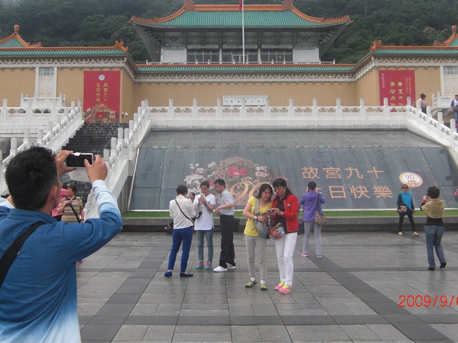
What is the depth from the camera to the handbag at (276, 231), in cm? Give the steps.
Edges: (278, 223), (278, 239)
Real size across the view ≈ 23.2 cm
Size in pixels = 239 - 223 = 16 px
Focal length ≈ 520 px
Depth = focal length × real size / size in pixels = 520 × 23.2 / 16 = 754.0 cm
